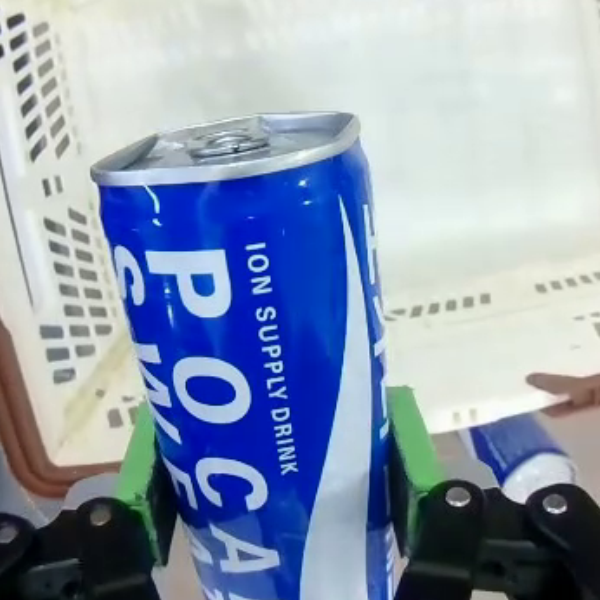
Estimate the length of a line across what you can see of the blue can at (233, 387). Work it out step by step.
Actual span ~ 4.4 cm
Edges: (151, 405), (383, 357)
Span in the image = sqrt((383 - 151)**2 + (405 - 357)**2) = 237 px
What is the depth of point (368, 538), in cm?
11.9
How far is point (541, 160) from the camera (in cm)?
41.4
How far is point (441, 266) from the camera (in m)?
0.431
